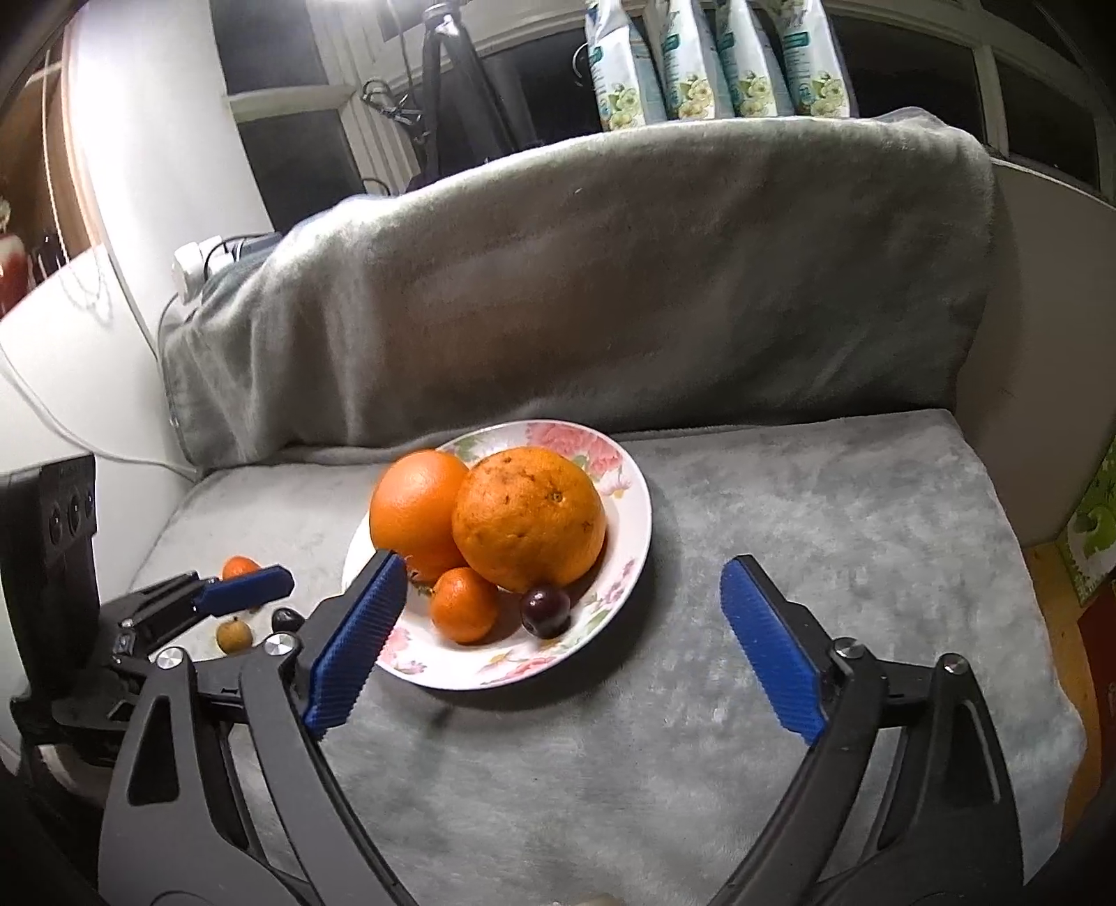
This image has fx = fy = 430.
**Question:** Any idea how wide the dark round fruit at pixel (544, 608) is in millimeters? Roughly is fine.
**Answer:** 21 mm

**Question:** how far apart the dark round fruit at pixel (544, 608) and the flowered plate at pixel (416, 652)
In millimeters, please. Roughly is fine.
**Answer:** 71 mm

